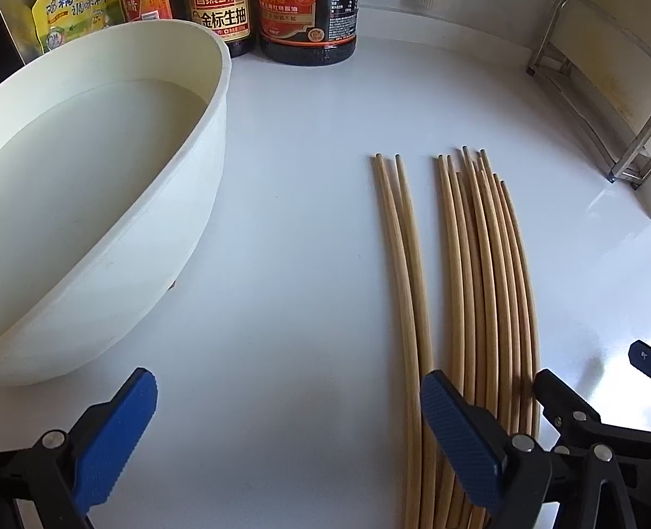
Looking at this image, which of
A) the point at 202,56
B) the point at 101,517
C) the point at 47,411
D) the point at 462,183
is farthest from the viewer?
the point at 462,183

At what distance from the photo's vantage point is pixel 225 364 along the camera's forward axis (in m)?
0.148

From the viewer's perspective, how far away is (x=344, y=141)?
0.228m

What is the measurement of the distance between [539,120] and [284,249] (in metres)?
0.333

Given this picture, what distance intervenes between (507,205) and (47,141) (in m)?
0.366

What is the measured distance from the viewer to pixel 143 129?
0.189 meters

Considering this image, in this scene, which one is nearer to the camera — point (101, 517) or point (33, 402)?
point (101, 517)

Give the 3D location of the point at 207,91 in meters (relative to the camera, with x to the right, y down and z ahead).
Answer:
(-0.077, -0.120, 0.194)

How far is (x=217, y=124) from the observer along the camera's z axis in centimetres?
12.3

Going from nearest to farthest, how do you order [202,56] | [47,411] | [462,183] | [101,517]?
[101,517], [47,411], [202,56], [462,183]

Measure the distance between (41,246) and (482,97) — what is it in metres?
0.406

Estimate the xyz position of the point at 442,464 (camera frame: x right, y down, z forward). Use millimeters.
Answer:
(60, 96, 133)

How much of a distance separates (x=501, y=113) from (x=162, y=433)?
0.387 m

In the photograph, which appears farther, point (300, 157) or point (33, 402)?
point (300, 157)

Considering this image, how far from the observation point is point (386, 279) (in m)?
0.178

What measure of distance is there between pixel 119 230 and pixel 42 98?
27.1cm

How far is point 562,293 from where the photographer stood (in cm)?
18.7

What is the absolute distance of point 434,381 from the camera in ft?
0.348

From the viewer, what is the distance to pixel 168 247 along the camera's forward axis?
0.399 feet

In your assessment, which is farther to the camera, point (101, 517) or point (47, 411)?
point (47, 411)

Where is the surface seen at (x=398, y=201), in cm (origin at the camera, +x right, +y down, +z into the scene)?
(4.7, -4.0, 20.4)

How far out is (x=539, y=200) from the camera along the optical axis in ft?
0.742
